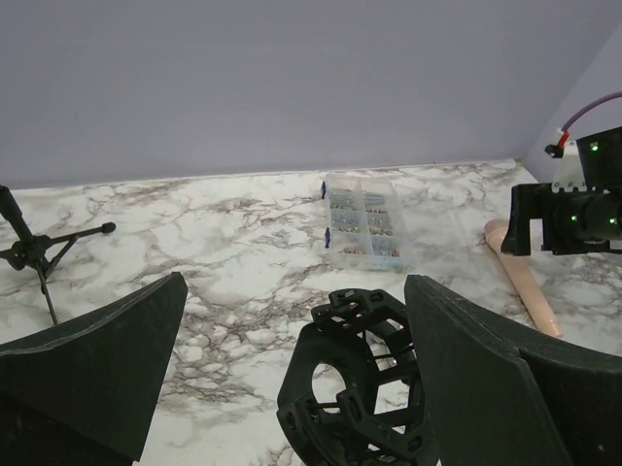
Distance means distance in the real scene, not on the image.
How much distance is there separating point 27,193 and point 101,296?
0.840ft

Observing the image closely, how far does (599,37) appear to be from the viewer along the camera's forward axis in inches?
29.51

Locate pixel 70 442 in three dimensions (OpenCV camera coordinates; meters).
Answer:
(-0.050, 0.042, 0.078)

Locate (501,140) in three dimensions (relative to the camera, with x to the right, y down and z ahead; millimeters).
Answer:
(448, -232, 898)

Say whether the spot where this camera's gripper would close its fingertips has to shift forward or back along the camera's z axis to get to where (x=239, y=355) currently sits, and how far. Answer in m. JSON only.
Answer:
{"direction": "forward", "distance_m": 0.350}

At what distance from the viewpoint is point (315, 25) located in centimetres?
57.8

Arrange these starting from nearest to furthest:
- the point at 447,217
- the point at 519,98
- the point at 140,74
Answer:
the point at 140,74, the point at 447,217, the point at 519,98

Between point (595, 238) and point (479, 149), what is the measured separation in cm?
49.7

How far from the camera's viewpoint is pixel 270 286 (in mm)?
579

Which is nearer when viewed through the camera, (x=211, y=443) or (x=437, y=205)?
(x=211, y=443)

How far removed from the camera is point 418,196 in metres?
0.786

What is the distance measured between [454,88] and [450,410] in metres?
0.763

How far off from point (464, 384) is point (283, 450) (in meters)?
0.402

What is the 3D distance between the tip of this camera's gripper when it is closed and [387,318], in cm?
10.1

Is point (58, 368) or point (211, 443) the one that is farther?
point (211, 443)

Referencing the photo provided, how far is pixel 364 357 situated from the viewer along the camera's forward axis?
9.86 inches

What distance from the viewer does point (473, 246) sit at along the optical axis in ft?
2.341

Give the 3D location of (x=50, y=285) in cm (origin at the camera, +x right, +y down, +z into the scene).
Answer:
(-36.3, 6.6, 51.9)

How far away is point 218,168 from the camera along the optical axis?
0.724 metres

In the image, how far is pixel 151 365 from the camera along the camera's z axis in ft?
0.383

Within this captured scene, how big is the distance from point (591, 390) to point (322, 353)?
194mm

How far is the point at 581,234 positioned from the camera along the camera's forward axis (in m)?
0.459

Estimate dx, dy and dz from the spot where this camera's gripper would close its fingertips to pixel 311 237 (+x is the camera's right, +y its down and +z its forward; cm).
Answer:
(0.3, -1.9, 51.1)

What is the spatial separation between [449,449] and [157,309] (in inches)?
3.78

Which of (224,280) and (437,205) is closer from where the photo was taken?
(224,280)

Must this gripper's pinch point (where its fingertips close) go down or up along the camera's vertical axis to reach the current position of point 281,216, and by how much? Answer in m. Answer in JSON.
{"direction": "up", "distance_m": 0.056}

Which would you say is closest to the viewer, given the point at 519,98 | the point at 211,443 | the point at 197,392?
the point at 211,443
